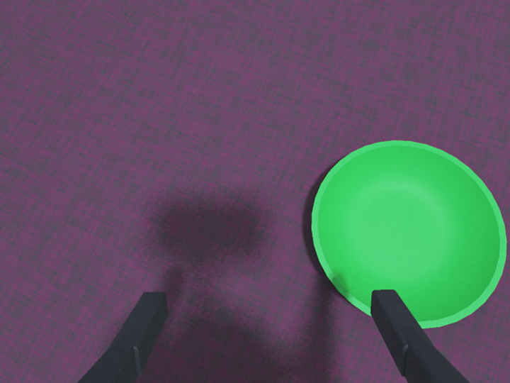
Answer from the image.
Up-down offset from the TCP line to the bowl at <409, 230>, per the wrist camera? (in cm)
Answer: 0.2 cm up.
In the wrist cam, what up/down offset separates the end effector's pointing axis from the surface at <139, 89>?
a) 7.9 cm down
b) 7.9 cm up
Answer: b
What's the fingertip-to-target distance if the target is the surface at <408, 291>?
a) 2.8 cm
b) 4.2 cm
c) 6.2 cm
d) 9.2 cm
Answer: d
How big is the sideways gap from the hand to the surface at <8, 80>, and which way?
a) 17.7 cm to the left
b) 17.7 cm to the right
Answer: a
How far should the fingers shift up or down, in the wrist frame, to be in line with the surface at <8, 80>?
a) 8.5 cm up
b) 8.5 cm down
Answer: a
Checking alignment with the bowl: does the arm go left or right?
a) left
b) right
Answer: b
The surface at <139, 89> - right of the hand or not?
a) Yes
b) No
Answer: b
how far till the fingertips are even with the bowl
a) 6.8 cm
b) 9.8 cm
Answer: a
